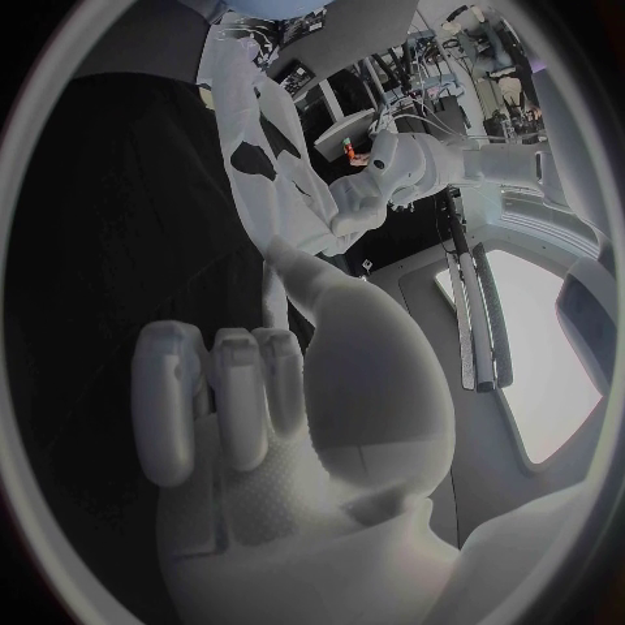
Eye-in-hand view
Give me the range from the camera to the surface at (205, 331). Roughly 48.9 centimetres from the viewpoint.
